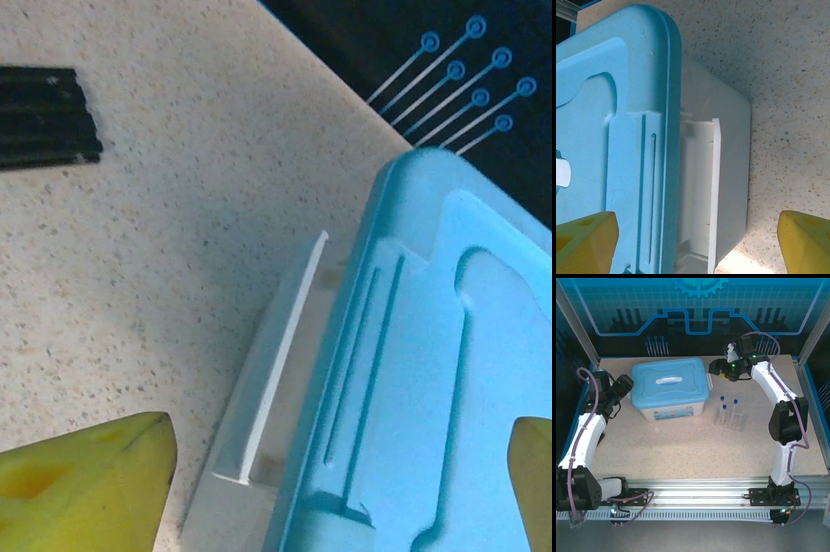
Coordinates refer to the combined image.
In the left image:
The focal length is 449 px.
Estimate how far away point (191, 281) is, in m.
0.314
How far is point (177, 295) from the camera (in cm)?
30.5
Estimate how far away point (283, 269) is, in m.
0.358
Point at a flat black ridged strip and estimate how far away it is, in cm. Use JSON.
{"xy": [24, 115], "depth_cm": 26.9}
